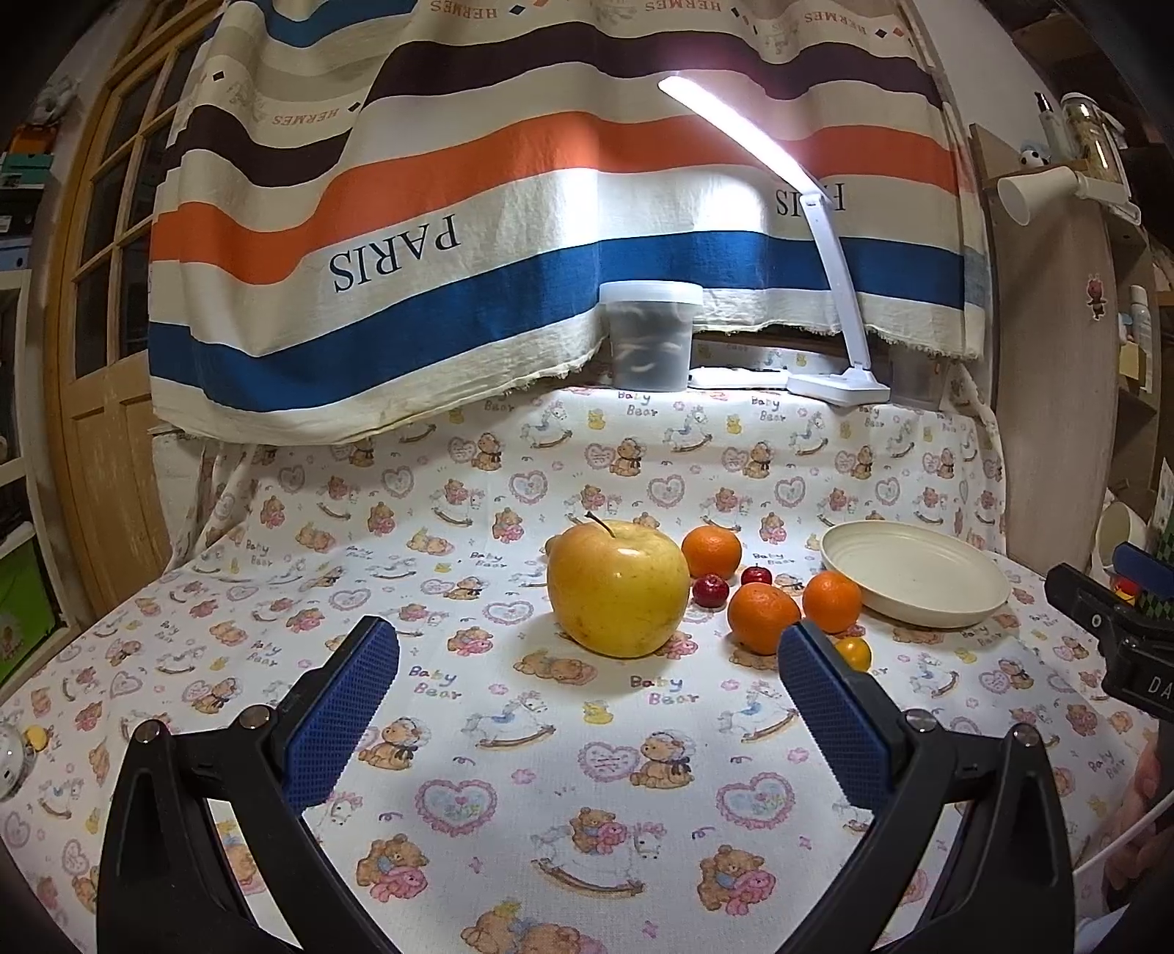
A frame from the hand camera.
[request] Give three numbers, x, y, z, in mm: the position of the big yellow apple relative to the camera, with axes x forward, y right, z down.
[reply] (245, 18, 50)
